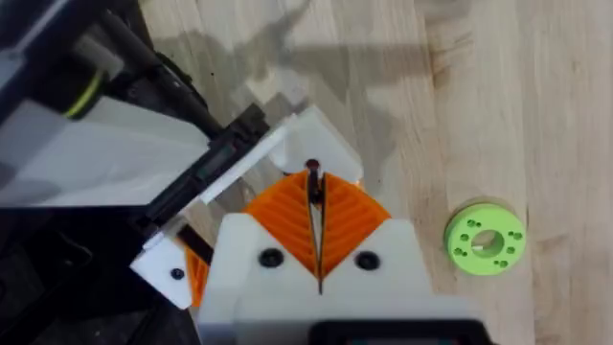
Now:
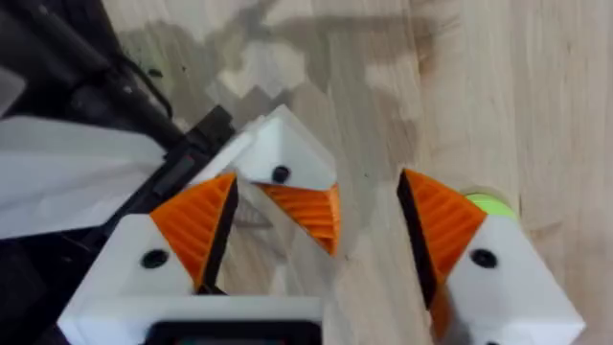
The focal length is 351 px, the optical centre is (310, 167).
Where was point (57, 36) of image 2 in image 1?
[121, 36]
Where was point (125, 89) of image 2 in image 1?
[175, 83]
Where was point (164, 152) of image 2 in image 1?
[208, 140]
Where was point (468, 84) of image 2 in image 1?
[479, 98]
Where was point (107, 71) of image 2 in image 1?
[160, 67]
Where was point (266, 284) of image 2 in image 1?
hidden
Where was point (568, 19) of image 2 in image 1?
[573, 40]
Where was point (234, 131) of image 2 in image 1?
[269, 126]
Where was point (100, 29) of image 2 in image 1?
[138, 36]
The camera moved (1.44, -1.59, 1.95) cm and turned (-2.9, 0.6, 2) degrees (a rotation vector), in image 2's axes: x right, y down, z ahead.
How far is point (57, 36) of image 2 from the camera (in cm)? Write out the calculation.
Match in image 1: (121, 36)
Lens distortion: small
Without the rotation = (121, 36) rotated by (2.9, -0.6, -2) degrees = (107, 21)
Disparity in x = 107 - 57 = 50 px
Pixels from centre = 107 - 310 = -203 px
Depth = (focal length * move right - pixels from centre * move ahead) / disparity = (351 * 1.44 - (-203) * 1.95) / 50 = (505.44 - (-395.85)) / 50 = 901.29 / 50 = 18.0 cm
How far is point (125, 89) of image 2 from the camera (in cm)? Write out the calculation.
Match in image 1: (175, 83)
Lens distortion: small
Without the rotation = (175, 83) rotated by (2.9, -0.6, -2) degrees = (166, 69)
Disparity in x = 166 - 125 = 41 px
Pixels from centre = 166 - 310 = -144 px
Depth = (focal length * move right - pixels from centre * move ahead) / disparity = (351 * 1.44 - (-144) * 1.95) / 41 = (505.44 - (-280.8)) / 41 = 786.24 / 41 = 19.2 cm
